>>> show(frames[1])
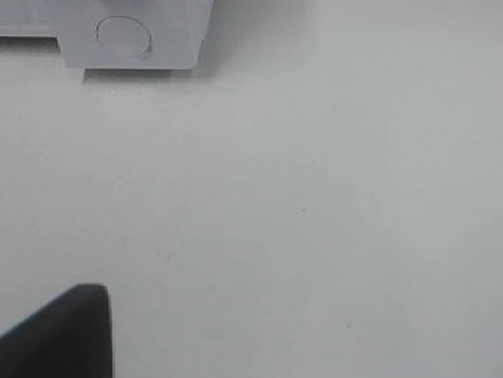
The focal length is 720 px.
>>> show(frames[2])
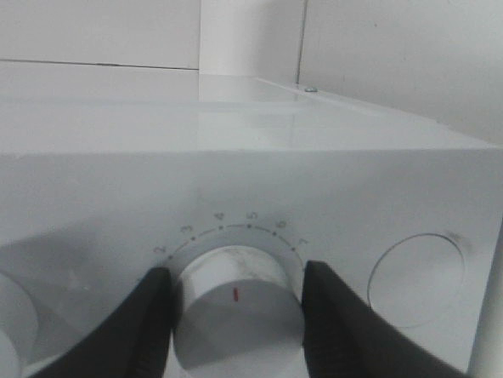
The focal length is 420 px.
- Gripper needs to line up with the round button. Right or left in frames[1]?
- Left.
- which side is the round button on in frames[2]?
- Right.
